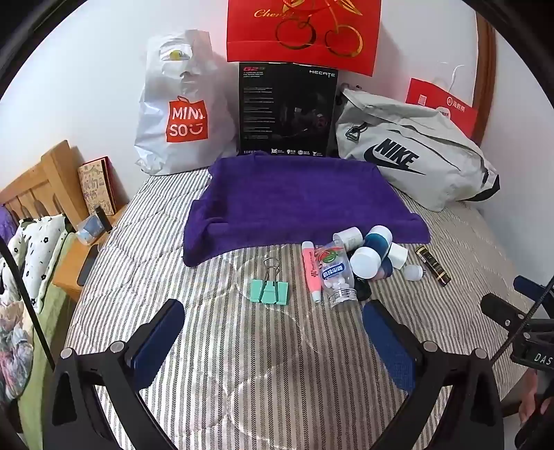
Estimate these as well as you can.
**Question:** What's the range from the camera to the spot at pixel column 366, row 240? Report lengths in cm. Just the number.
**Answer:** 25.3

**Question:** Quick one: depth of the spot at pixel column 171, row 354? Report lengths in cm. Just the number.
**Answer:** 18.5

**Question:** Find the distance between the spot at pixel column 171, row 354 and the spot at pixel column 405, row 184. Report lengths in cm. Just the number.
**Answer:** 50.7

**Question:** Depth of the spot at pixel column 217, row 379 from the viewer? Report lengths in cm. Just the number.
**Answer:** 17.2

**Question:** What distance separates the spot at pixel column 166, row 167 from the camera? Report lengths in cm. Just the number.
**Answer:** 41.2

